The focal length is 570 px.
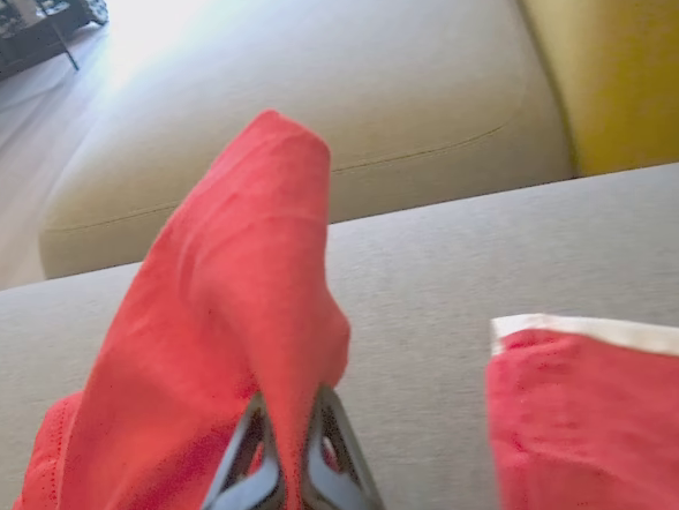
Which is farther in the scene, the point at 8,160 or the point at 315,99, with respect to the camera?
the point at 8,160

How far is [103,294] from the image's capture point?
0.417 meters

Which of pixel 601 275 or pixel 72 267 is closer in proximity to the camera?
pixel 601 275

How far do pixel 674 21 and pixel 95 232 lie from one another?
531mm

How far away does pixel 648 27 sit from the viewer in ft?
1.440

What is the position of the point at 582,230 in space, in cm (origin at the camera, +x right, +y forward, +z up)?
(13.7, 34.3, 1.2)

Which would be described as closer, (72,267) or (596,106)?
(596,106)

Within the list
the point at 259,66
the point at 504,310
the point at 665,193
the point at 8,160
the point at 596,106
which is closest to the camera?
the point at 504,310

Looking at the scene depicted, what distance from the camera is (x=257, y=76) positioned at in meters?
0.703

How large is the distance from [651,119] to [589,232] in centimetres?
18.1

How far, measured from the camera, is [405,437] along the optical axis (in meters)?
0.244

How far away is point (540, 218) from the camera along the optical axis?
36.3cm

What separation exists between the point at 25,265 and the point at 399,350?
4.256ft

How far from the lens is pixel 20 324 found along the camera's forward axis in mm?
416

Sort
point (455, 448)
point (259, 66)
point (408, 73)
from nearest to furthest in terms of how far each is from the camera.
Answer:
point (455, 448) → point (408, 73) → point (259, 66)

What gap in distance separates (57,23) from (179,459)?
3.180 metres

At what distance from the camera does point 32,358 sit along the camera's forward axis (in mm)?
371

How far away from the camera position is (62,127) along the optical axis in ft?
6.450

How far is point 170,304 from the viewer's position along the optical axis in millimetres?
128

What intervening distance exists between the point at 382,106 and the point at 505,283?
30.2 cm

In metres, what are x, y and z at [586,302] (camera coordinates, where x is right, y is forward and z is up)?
(0.120, 0.288, -0.024)

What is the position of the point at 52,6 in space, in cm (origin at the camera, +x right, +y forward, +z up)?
(-135.6, 277.2, 116.8)

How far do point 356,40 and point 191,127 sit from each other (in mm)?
213
